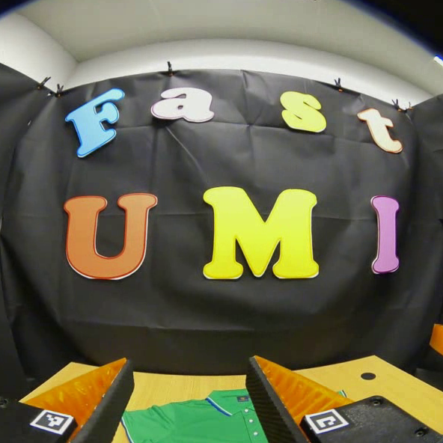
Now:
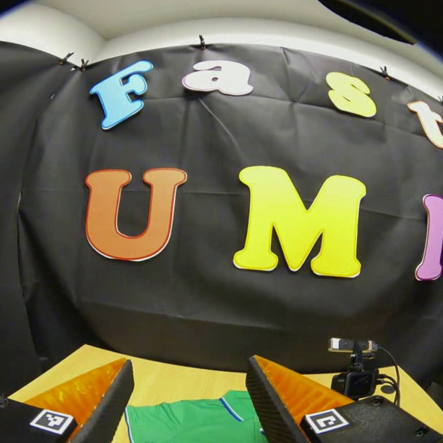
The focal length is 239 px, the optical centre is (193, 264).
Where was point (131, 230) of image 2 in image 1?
[108, 251]
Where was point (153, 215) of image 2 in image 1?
[129, 236]
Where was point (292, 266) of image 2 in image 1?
[257, 273]
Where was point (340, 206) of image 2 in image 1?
[294, 216]
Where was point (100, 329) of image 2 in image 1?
[84, 346]
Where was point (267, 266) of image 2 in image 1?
[234, 275]
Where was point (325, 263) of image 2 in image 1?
[286, 267]
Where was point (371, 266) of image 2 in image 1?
[329, 265]
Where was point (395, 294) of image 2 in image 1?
[356, 289]
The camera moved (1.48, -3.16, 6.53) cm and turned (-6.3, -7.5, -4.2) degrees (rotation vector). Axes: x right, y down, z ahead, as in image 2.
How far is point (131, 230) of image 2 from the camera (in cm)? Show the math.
Match in image 1: (108, 251)
Lens distortion: too large to triangulate
Depth by eye ~ 63.1 cm
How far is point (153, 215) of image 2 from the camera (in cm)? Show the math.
Match in image 1: (129, 236)
Lens distortion: too large to triangulate
Depth by eye ~ 61.3 cm
